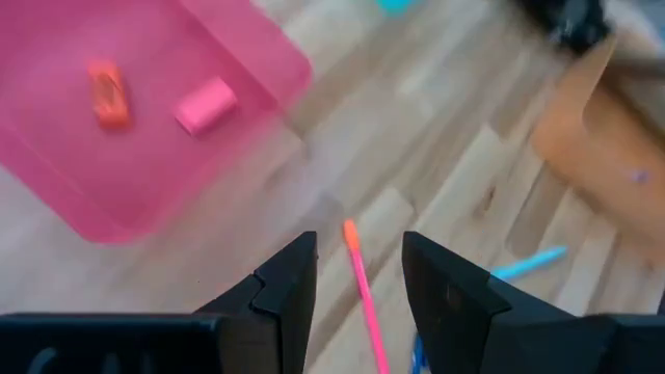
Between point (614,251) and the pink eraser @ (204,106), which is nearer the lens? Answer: the pink eraser @ (204,106)
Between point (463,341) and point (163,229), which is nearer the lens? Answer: point (463,341)
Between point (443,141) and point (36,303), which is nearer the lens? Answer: point (36,303)
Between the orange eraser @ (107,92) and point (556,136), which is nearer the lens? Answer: the orange eraser @ (107,92)
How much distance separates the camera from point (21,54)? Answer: around 10 inches
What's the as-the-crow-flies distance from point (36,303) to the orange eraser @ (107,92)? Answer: around 6 inches
